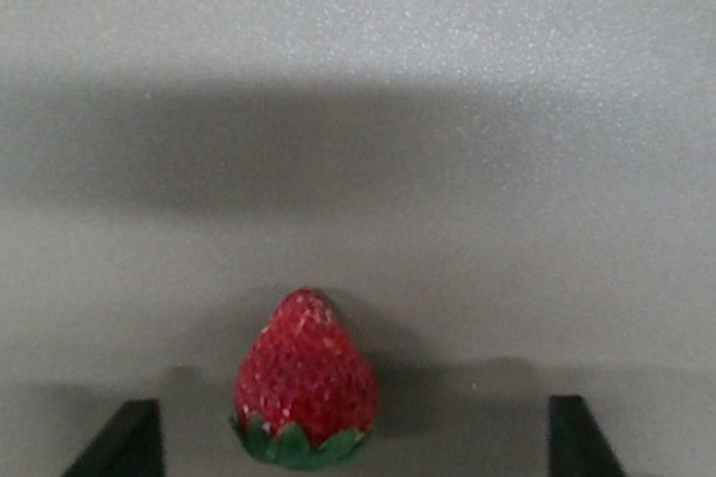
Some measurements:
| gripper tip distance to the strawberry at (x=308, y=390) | 2.2cm |
